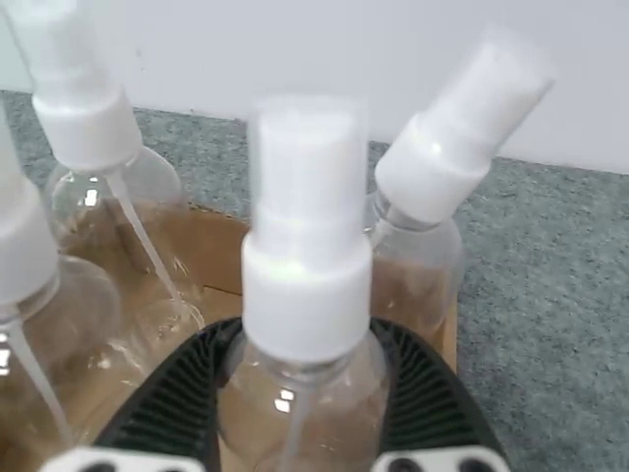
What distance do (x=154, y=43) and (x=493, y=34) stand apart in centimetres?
21.8

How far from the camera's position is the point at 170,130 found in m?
0.32

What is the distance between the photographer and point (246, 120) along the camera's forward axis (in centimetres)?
33.1

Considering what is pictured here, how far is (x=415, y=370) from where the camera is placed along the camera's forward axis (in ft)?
0.33

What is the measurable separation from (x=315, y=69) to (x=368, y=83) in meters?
0.04

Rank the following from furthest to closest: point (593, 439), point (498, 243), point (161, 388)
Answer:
point (498, 243), point (593, 439), point (161, 388)

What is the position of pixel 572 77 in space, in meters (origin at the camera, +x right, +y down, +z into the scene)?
(0.157, -0.101, 0.281)

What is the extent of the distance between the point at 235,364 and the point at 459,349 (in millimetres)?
138

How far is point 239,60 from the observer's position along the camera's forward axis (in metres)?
0.30

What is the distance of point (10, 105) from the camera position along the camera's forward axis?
13.02 inches

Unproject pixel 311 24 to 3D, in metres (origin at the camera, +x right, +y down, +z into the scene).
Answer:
(-0.008, -0.133, 0.279)

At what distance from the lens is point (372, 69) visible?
0.970ft

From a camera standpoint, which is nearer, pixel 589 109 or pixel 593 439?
pixel 593 439

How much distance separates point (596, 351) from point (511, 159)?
0.488 feet

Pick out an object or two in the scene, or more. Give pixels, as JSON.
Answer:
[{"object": "capped spray bottle", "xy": [305, 275]}]

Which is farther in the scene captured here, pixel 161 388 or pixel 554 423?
pixel 554 423

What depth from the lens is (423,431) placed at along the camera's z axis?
3.36 inches

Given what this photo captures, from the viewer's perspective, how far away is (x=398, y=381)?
0.326 feet
